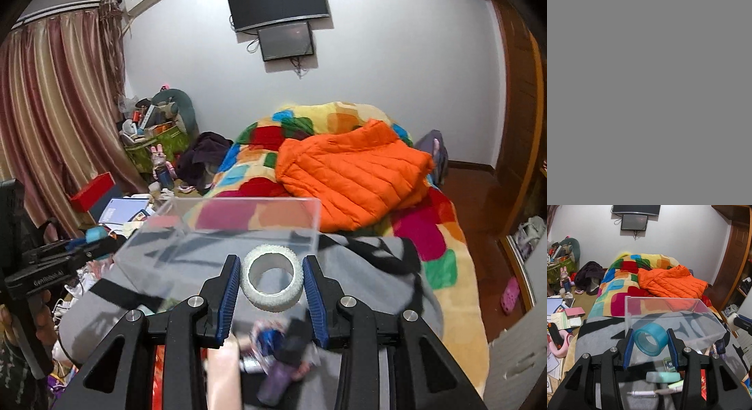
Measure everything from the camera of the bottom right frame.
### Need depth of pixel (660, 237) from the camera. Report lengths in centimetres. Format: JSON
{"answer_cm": 135}

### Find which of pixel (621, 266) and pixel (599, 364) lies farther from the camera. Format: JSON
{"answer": "pixel (621, 266)"}

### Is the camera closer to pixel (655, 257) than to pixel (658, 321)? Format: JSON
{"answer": false}

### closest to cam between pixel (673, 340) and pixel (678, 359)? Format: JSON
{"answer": "pixel (678, 359)"}

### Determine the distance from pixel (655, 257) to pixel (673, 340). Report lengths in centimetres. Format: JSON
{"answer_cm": 91}

